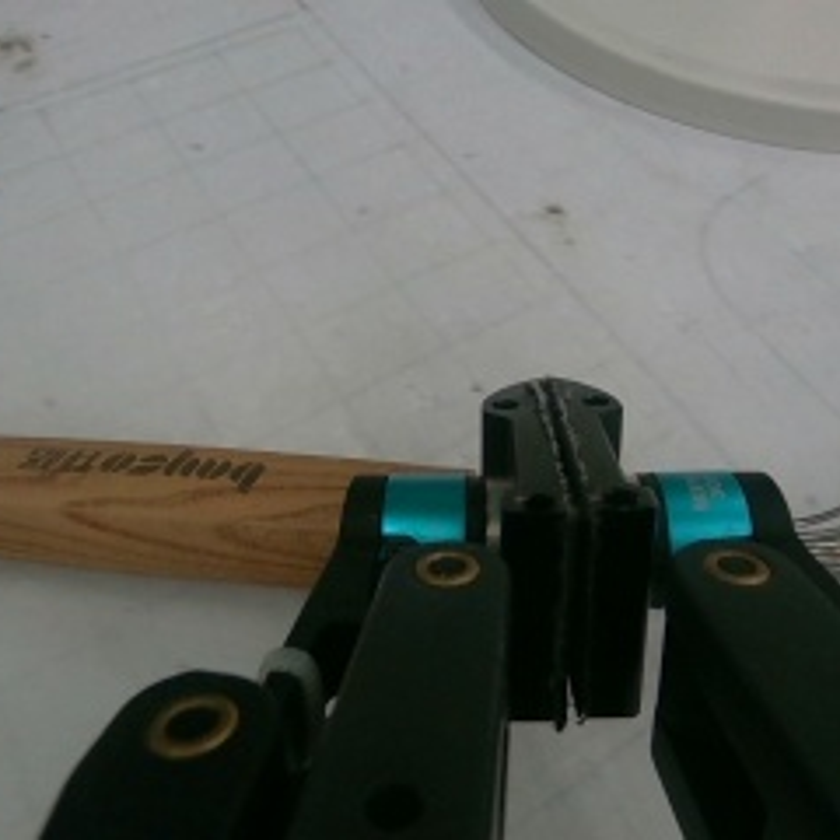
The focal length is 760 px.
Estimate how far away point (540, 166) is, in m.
0.183
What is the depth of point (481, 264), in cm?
16.6
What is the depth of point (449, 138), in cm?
18.8
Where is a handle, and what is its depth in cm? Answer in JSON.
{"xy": [40, 502], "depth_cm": 12.1}
